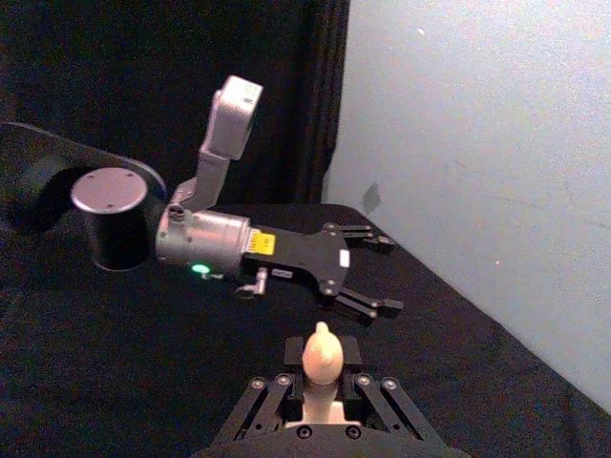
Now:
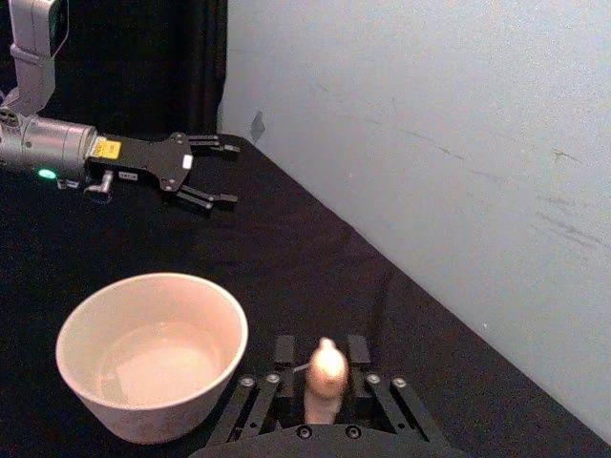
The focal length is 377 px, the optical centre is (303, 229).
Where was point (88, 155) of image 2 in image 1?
[244, 250]
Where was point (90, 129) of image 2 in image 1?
[247, 222]
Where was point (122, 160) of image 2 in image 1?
[277, 257]
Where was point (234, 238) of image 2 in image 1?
[369, 333]
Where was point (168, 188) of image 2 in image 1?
[328, 291]
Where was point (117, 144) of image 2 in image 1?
[272, 237]
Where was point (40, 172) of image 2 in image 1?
[194, 266]
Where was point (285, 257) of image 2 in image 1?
[432, 362]
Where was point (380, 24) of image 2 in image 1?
[546, 100]
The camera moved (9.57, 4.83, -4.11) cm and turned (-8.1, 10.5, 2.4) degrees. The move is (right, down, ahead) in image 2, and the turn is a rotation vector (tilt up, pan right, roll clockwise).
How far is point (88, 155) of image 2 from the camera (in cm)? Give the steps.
Match in image 1: (244, 250)
Lens distortion: small
With the camera's turn undone = (244, 250) rotated by (8.1, -10.5, -2.4) degrees = (170, 200)
Shift in x = 170 − 88 = 82 px
Pixels from centre = 170 − 303 = -133 px
Depth = (focal length × move right − pixels from centre × move ahead) ÷ shift = (377 × 9.57 − (-133) × (-4.11)) ÷ 82 = (3607.89 − 546.63) ÷ 82 = 3061.26 ÷ 82 = 37.3 cm
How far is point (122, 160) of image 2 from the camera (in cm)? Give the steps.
Match in image 1: (277, 257)
Lens distortion: small
With the camera's turn undone = (277, 257) rotated by (8.1, -10.5, -2.4) degrees = (206, 206)
Shift in x = 206 − 122 = 84 px
Pixels from centre = 206 − 303 = -97 px
Depth = (focal length × move right − pixels from centre × move ahead) ÷ shift = (377 × 9.57 − (-97) × (-4.11)) ÷ 84 = (3607.89 − 398.67) ÷ 84 = 3209.22 ÷ 84 = 38.2 cm
